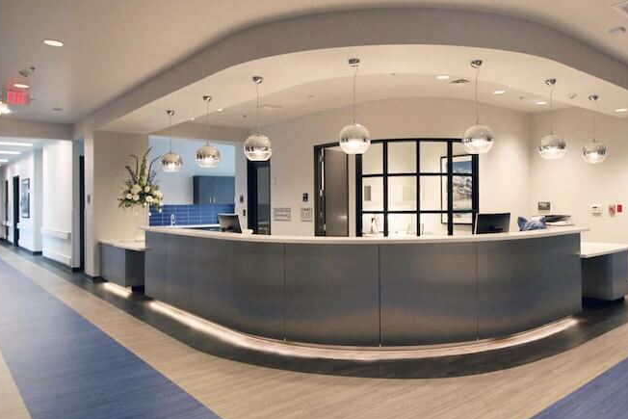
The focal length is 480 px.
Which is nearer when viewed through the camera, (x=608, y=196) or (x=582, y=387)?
(x=582, y=387)

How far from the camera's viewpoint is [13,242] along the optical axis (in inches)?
715

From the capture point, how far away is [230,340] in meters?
5.01

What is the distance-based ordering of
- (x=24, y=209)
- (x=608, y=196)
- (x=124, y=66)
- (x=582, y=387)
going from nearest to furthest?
(x=582, y=387), (x=124, y=66), (x=608, y=196), (x=24, y=209)

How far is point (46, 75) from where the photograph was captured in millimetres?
6940

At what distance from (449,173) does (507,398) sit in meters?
5.45

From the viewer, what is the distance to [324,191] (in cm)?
948

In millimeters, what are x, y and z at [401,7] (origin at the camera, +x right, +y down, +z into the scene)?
(812, -1854, 4387)

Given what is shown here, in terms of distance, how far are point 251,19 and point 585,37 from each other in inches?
139

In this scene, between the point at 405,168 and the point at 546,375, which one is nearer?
the point at 546,375

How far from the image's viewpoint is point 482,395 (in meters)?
3.38

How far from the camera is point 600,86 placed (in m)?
5.71

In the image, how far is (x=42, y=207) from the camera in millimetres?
13685

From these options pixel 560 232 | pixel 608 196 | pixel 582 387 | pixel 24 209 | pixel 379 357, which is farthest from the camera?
pixel 24 209

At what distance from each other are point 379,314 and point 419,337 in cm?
44

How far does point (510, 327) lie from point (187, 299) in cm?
374

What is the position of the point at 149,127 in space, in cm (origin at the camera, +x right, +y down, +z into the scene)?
(-294, -148, 907)

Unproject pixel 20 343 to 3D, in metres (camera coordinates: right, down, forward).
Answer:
(-2.99, 1.38, 5.22)

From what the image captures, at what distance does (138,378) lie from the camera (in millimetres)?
4034

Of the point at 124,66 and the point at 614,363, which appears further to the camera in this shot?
the point at 124,66

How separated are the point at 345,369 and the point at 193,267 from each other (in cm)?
256

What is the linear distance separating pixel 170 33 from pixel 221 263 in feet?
8.05

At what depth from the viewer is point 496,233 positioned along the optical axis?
5.03 meters
